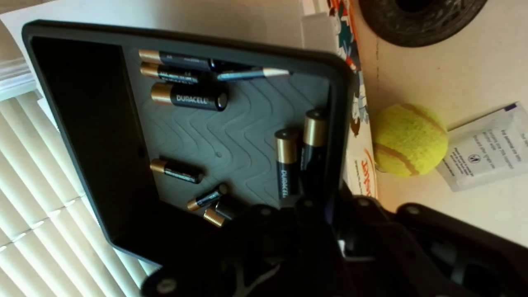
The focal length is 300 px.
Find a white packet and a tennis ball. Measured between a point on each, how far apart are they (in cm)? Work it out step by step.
White packet: pixel (486, 156), depth ≈ 26.5 cm
Tennis ball: pixel (409, 132), depth ≈ 23.3 cm
Offset across the image ≈ 8.4 cm
Depth offset = 26.5 - 23.3 = 3.2 cm
Distance = √(offset across the image² + depth offset²) = √(8.4² + 3.2²) = 9.0 cm
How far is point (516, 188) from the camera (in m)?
0.270
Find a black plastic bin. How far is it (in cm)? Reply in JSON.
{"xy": [120, 130], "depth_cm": 21.4}
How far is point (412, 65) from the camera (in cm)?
25.7
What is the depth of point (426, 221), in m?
0.114
